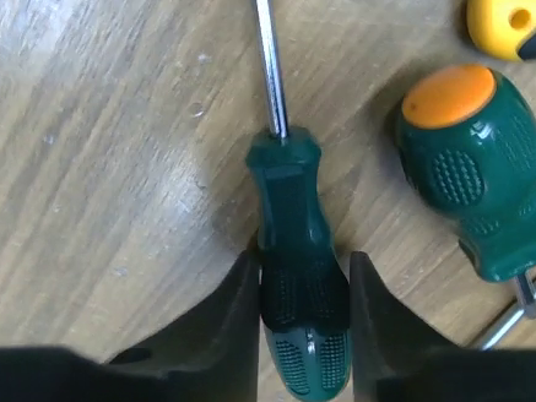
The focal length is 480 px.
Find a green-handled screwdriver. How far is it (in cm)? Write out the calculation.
Position in the image: (304, 288)
Endpoints: (248, 155), (319, 149)
Apparent size = √((319 - 248)² + (155 - 149)²) = 71 px
True size ≈ 1.8 cm
Distance = focal length × true size / apparent size = 480 × 1.8 / 71 = 12.2 cm
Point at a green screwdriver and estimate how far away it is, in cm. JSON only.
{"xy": [467, 131], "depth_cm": 10.7}
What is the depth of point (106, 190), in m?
0.135
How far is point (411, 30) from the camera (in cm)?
12.3
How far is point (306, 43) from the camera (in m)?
0.122
